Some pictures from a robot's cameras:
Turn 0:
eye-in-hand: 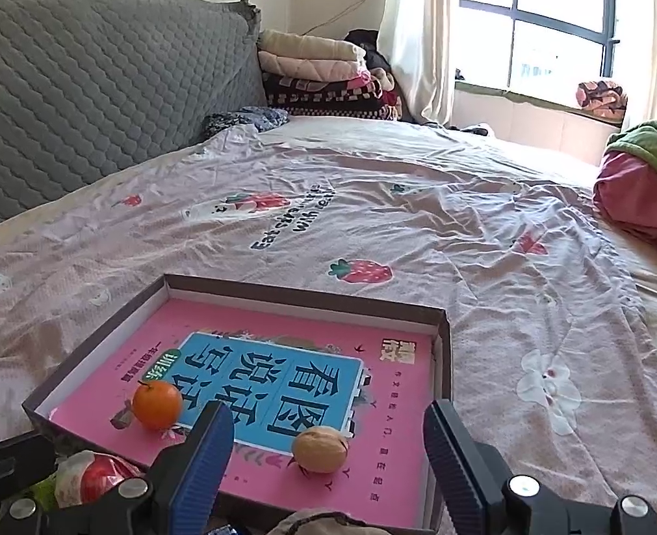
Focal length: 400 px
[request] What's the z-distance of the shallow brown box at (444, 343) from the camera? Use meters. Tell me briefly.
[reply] The camera sees the shallow brown box at (444, 343) at a depth of 0.32 metres.
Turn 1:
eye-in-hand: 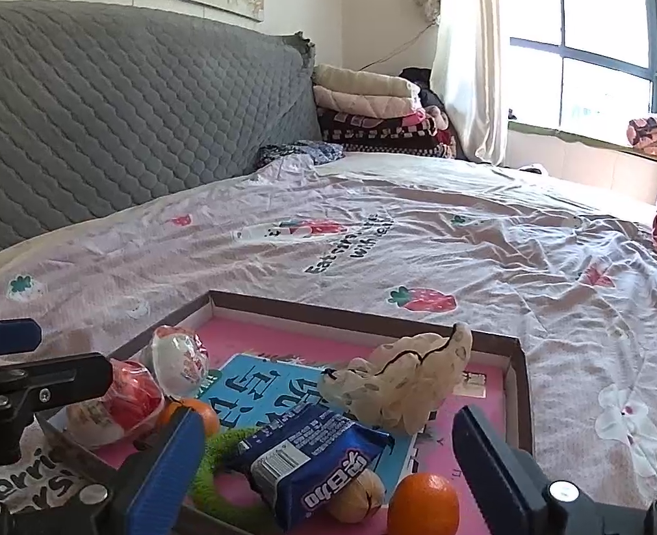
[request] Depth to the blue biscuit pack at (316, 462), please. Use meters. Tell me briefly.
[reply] The blue biscuit pack at (316, 462) sits 0.16 metres from the camera.
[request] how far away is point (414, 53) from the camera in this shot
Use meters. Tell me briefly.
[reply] Point (414, 53) lies at roughly 2.42 metres from the camera.
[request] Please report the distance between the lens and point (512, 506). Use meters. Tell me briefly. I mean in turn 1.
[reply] The camera sees point (512, 506) at a depth of 0.07 metres.
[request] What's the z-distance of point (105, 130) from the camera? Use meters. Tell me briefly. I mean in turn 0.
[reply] Point (105, 130) is at a depth of 0.91 metres.
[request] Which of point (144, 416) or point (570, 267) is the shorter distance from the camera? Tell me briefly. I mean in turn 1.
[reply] From the camera's viewpoint, the closer of point (144, 416) and point (570, 267) is point (144, 416).
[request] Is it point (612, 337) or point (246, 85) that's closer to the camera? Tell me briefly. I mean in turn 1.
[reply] Comparing point (612, 337) with point (246, 85), the nearer to the camera is point (612, 337).
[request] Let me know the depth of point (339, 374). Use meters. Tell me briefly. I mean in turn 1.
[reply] The distance from the camera to point (339, 374) is 0.26 metres.
